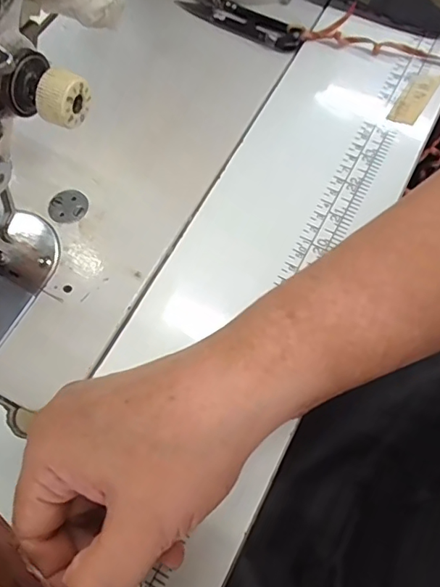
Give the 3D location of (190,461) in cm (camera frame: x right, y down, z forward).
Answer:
(-1.0, 5.8, 17.7)

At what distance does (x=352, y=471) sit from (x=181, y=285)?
233mm

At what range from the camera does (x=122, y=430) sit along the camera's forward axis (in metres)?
0.182

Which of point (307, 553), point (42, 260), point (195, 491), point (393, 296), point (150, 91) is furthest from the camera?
point (307, 553)

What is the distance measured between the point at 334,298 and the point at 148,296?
0.131m

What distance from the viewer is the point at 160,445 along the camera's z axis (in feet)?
0.586

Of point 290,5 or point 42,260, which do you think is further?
point 290,5

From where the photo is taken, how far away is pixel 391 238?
8.45 inches

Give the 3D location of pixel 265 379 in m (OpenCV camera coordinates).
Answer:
(0.016, 0.031, 0.184)

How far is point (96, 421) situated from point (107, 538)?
1.64 inches

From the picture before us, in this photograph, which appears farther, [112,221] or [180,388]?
[112,221]

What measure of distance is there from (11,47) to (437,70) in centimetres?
29.3

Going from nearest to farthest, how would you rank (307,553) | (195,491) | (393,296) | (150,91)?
(195,491) < (393,296) < (150,91) < (307,553)

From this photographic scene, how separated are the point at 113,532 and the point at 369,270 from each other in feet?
0.453

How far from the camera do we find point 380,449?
0.427 meters

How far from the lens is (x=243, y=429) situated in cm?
18.1

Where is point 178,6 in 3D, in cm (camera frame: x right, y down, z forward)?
(-3.2, -22.0, 39.5)

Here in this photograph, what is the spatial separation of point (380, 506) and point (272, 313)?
29.5 cm

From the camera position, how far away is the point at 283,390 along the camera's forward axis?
0.186m

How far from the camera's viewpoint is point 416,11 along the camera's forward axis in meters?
0.379

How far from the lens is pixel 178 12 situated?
1.292ft

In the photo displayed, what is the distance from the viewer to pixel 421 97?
13.96 inches

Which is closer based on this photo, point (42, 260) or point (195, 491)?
point (195, 491)
